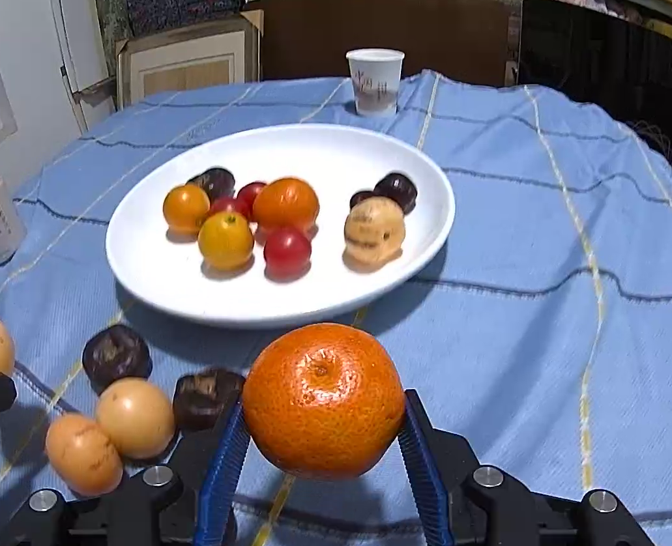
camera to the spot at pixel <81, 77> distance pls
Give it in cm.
Close to 122.1 centimeters.
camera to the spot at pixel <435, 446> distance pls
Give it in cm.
Close to 8.7 centimeters.
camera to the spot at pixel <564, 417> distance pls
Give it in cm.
Close to 17.4 centimeters.
